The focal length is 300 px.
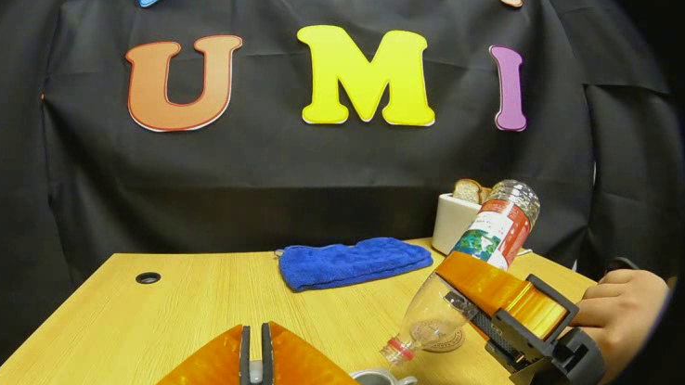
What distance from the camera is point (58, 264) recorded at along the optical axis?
49.3 centimetres

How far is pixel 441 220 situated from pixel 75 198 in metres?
0.956

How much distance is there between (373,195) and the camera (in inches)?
28.72

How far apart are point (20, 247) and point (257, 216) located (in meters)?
0.627

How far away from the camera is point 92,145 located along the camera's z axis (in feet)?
1.735

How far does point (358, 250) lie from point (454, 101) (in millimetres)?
526

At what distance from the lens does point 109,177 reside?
0.556m

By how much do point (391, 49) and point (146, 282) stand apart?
862 millimetres

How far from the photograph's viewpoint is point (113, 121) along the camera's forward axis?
548mm

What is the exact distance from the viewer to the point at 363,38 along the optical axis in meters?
0.688

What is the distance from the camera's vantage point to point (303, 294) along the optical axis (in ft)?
1.679

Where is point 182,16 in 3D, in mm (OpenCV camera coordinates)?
(-381, -561, 584)

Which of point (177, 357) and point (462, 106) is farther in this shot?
point (462, 106)

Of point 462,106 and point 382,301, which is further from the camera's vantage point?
point 462,106

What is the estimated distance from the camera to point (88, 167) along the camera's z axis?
0.541m

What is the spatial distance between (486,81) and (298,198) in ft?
2.300

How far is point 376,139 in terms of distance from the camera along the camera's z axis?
2.373 feet

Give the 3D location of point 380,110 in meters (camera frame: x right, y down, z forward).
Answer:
(0.103, -0.230, 0.721)

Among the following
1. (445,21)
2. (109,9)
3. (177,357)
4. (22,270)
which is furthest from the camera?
(445,21)

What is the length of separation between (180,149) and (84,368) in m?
0.556

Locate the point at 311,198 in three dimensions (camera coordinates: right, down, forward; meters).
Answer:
(-0.072, 0.017, 0.687)

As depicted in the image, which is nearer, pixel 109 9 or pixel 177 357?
pixel 177 357

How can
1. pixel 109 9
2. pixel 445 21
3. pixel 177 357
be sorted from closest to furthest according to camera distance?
pixel 177 357
pixel 109 9
pixel 445 21
